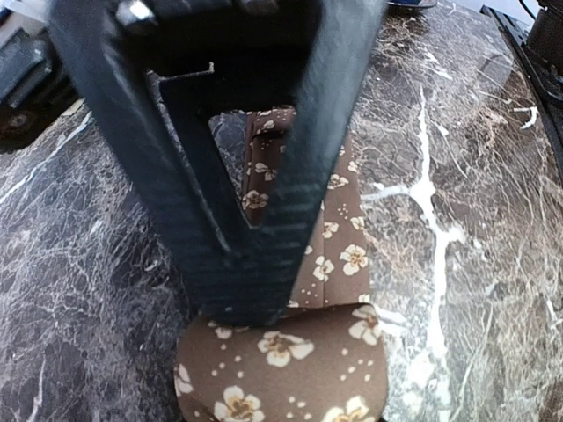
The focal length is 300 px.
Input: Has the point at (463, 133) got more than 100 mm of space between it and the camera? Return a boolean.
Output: True
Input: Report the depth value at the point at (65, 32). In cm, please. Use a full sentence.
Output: The estimated depth of the point at (65, 32) from the camera is 3.8 cm.
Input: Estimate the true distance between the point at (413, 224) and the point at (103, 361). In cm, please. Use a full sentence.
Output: As the crow flies, the point at (413, 224) to the point at (103, 361) is 14.8 cm.
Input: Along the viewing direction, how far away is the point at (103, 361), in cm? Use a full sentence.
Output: In camera coordinates, the point at (103, 361) has a depth of 9.8 cm.
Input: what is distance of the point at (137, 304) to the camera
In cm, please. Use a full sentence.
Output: Relative to the camera, the point at (137, 304) sits at a depth of 11.2 cm.
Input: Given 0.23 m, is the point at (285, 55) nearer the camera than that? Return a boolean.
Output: True
